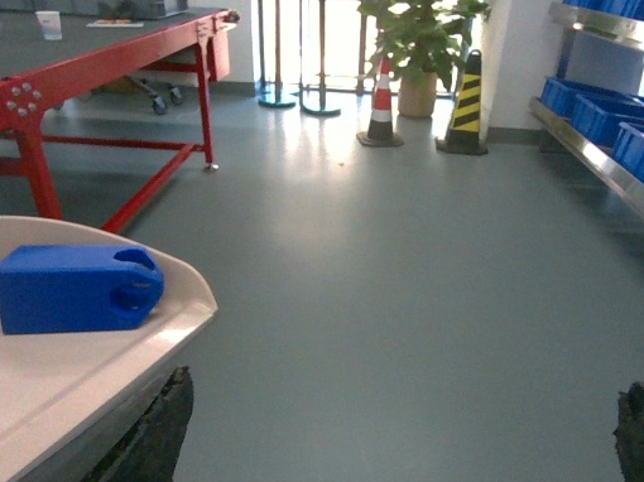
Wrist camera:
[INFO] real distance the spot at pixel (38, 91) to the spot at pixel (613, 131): 96.5 inches.
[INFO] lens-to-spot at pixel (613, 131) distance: 95.5 inches.
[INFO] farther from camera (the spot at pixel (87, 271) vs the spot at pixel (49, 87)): The spot at pixel (49, 87).
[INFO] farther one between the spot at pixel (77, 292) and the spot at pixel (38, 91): The spot at pixel (38, 91).
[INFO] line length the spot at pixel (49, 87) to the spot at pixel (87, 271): 52.5 inches.
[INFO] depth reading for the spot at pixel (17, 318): 12.8 inches.
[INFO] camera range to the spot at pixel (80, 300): 12.8 inches.
